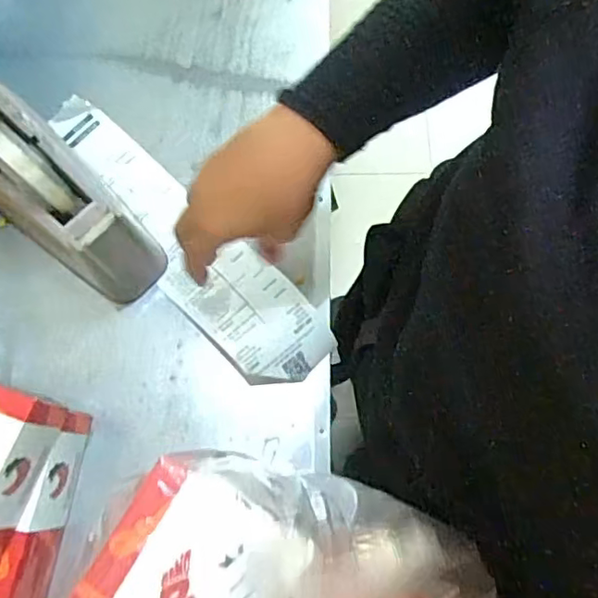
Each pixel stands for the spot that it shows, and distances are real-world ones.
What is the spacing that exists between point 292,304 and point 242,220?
13.1cm

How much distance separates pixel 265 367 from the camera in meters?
0.473

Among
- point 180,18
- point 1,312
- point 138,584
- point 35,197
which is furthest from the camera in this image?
point 180,18

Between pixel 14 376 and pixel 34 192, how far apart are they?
0.153 metres

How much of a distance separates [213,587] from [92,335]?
293mm

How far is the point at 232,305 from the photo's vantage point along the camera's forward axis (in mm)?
487

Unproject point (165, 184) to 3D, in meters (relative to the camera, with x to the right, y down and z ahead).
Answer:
(-0.123, -0.107, 0.538)

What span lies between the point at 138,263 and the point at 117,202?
66 millimetres

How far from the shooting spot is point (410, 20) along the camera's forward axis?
0.347 m

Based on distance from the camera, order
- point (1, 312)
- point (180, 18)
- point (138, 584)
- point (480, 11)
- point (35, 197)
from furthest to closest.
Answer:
point (180, 18) → point (1, 312) → point (35, 197) → point (480, 11) → point (138, 584)

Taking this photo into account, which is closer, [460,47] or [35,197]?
[460,47]

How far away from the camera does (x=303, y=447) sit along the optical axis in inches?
18.91

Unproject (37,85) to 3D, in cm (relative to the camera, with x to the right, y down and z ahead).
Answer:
(-25.3, -20.8, 56.2)

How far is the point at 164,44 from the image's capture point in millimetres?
579

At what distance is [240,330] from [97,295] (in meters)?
0.134

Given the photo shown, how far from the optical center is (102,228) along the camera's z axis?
429 mm

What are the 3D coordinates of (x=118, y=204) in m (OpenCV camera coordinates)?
(-0.163, -0.087, 0.532)

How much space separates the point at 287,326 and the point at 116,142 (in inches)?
9.69

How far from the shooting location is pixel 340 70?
1.205 feet

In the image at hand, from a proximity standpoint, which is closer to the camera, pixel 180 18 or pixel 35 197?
pixel 35 197

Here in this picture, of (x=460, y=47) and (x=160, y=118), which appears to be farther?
(x=160, y=118)

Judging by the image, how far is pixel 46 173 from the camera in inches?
17.70

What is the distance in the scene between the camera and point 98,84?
562mm
